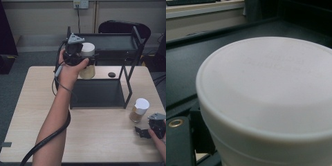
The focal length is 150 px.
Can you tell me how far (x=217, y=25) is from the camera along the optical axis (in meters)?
1.779

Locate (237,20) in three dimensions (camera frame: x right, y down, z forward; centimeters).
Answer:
(-14.5, -79.9, 191.2)

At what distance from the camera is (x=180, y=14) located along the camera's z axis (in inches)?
58.05

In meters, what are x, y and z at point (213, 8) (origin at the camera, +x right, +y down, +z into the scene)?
(-0.387, -0.825, 1.662)

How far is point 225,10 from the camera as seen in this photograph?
175.4 centimetres

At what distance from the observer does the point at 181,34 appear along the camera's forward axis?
1.571 m

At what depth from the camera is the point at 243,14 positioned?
1.914m

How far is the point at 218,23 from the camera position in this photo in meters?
1.766

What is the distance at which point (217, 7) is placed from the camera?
66.19 inches

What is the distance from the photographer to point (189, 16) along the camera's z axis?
1.543 metres

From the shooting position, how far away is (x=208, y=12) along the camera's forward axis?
163.7cm
